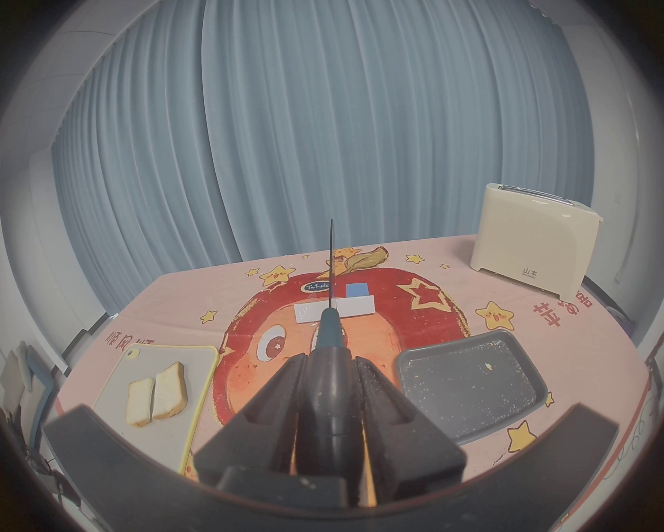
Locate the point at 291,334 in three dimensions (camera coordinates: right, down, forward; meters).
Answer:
(-0.057, 0.095, 0.240)

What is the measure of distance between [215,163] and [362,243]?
34.81 inches

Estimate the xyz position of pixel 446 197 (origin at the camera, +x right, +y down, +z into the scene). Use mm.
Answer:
(621, -377, 840)

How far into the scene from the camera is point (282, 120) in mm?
688

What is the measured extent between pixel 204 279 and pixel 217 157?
2.251ft

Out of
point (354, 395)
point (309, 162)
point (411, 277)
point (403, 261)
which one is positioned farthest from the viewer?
point (309, 162)

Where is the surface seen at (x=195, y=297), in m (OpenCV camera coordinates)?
(-0.319, 0.072, 0.356)

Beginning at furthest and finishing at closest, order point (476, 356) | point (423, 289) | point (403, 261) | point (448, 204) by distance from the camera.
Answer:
point (448, 204), point (403, 261), point (423, 289), point (476, 356)

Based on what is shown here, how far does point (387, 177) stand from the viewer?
809mm

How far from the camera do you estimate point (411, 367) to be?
16.6 cm

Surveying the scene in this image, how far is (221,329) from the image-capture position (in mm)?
260

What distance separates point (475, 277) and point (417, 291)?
0.12m

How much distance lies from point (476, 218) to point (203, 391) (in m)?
1.32

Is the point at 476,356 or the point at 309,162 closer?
the point at 476,356

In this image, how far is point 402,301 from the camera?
0.867ft

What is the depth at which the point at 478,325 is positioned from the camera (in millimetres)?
194

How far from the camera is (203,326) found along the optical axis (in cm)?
27.0

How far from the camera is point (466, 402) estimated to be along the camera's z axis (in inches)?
4.70

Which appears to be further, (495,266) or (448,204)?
(448,204)

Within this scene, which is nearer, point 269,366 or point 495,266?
point 269,366

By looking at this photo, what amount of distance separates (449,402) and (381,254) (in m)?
0.32

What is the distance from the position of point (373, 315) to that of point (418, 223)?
32.56 inches

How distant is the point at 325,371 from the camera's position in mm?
71
